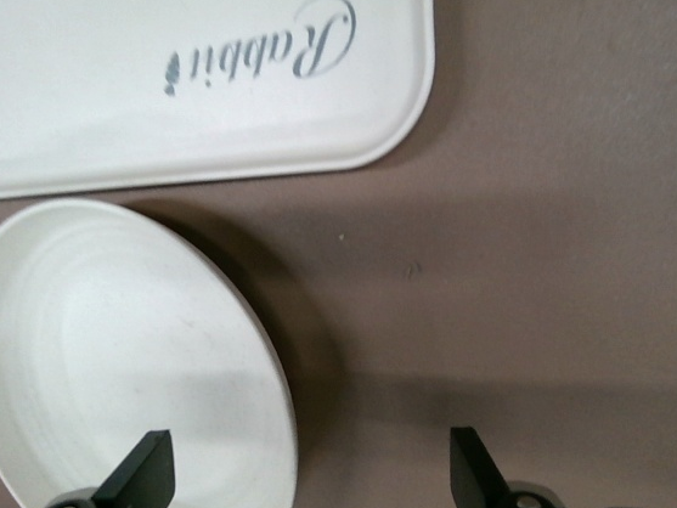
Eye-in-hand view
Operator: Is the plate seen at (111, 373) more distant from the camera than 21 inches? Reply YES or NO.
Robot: NO
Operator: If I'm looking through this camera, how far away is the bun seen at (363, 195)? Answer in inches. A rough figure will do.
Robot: There isn't a bun in this view.
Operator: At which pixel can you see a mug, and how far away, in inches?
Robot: I can't find the mug in this picture.
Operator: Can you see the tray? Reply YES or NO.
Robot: YES
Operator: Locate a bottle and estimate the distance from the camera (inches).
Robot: I can't spot any bottle.
